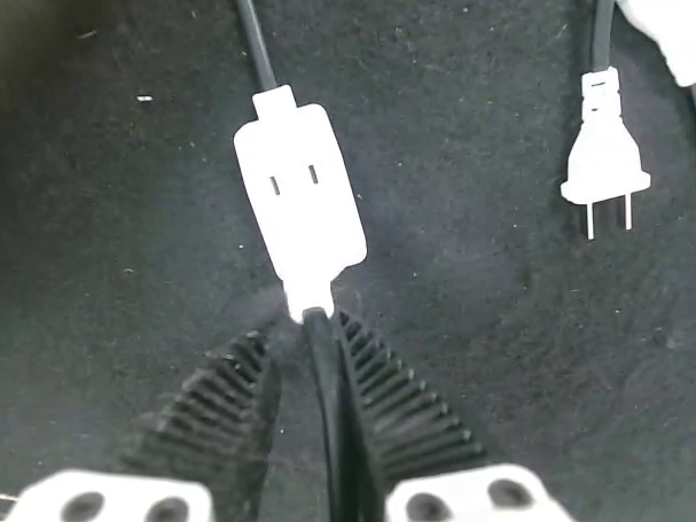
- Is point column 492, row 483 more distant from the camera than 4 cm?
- Yes.
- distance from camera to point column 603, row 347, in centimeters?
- Maybe 19.7 cm.
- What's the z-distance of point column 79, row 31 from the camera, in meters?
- Estimated at 0.146 m.
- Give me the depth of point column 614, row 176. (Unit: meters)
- Looks like 0.160 m.
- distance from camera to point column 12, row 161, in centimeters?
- Roughly 15.8 cm.
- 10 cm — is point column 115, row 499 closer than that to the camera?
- Yes.
